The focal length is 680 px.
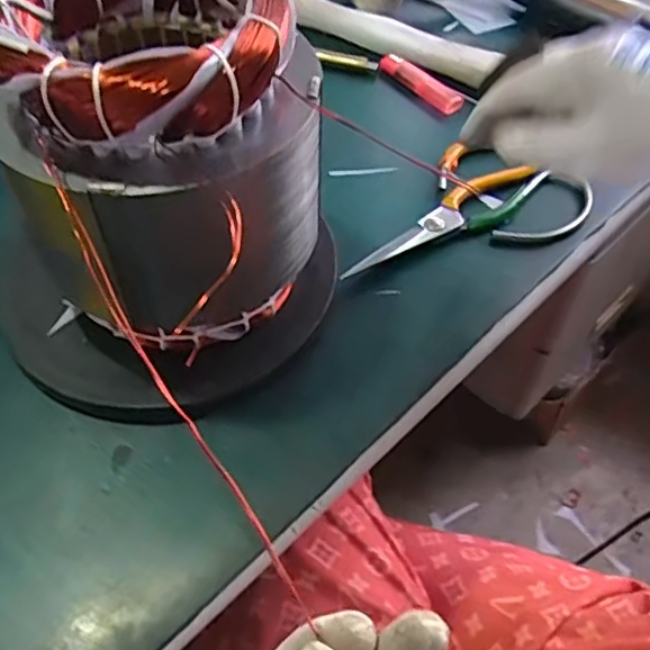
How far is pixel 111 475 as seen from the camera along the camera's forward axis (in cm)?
33.7

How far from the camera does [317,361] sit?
382 mm

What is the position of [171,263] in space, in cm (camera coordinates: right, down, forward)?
(-6.9, -2.8, 30.5)

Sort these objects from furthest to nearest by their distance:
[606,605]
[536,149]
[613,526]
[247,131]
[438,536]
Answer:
[613,526] → [438,536] → [606,605] → [536,149] → [247,131]

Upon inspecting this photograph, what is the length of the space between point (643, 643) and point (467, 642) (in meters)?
0.114

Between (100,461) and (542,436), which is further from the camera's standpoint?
(542,436)

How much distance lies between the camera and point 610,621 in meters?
0.445

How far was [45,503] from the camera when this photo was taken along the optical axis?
1.084 feet

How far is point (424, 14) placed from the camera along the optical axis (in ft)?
2.044

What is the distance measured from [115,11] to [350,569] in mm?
361

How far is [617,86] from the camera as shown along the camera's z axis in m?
0.301

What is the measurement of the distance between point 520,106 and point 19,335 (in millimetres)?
290

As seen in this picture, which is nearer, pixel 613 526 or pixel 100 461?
pixel 100 461

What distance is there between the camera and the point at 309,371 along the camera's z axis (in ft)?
1.241

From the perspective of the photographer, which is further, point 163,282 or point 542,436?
point 542,436

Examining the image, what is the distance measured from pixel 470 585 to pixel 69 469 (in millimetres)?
299

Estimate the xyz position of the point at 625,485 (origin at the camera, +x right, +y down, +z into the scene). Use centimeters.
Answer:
(51.0, 27.1, 115.3)

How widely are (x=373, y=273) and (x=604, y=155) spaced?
150 millimetres

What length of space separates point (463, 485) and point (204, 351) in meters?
0.873

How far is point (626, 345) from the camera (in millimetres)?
1270

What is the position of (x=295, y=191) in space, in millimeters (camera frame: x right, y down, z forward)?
(-15, -67, 336)

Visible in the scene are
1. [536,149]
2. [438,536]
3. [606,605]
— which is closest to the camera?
[536,149]

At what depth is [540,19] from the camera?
0.595m
